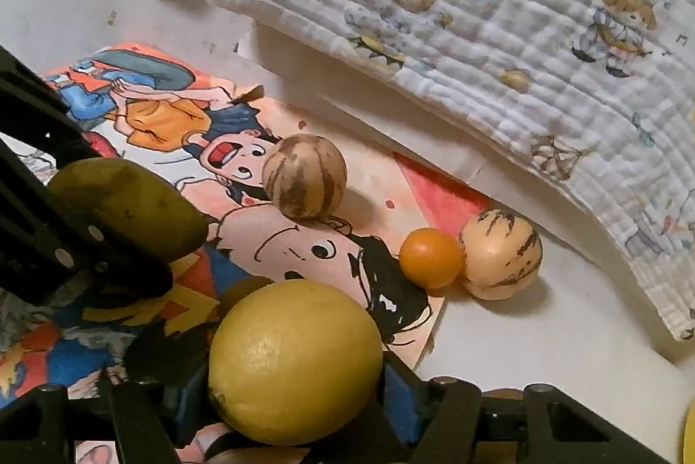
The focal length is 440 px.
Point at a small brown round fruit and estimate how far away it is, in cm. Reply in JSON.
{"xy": [306, 171], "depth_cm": 23.7}
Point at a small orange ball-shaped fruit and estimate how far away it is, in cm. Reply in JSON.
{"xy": [431, 256], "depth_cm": 23.0}
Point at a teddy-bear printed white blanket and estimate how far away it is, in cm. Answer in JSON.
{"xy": [572, 3], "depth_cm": 17.8}
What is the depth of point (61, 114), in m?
0.182
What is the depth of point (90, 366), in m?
0.159
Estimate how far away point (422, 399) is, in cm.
9.9
